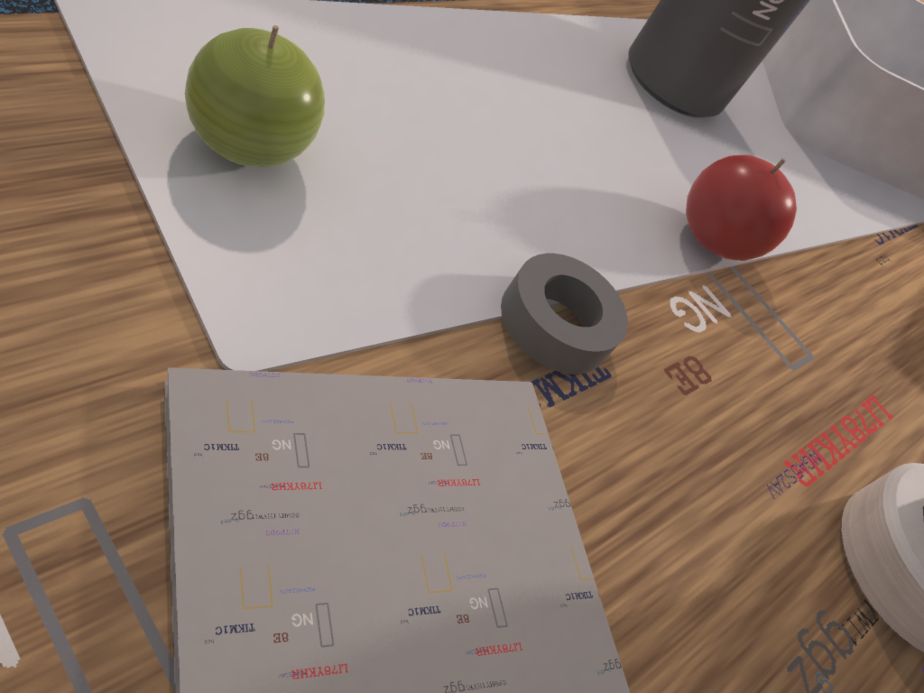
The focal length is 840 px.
[INFO] camera distance pixel (201, 107) minus pixel (295, 662): 3.8 inches
[INFO] pixel (537, 578) distance from lens: 12.5 inches
[INFO] pixel (629, 444) or pixel (413, 466) farther away: Pixel (629, 444)
[INFO] pixel (502, 293) camera range: 16.3 inches
